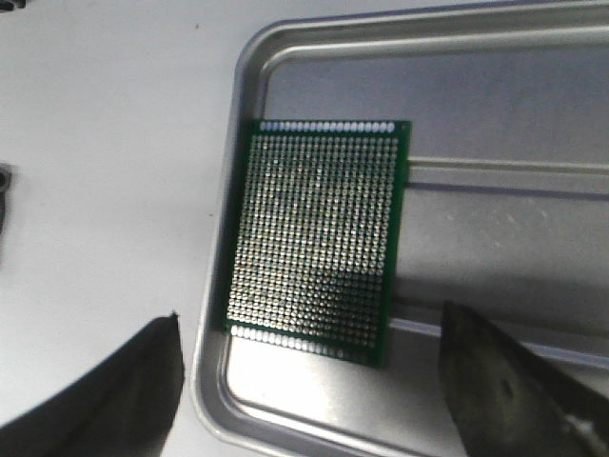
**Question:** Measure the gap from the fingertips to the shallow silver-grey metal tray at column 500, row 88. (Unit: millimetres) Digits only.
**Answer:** 98

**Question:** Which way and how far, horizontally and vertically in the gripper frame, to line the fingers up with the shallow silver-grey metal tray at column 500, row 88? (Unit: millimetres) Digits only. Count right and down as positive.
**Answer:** 59, -57

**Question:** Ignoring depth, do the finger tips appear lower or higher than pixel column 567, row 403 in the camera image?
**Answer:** higher

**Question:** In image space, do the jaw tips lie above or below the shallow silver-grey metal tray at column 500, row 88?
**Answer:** below

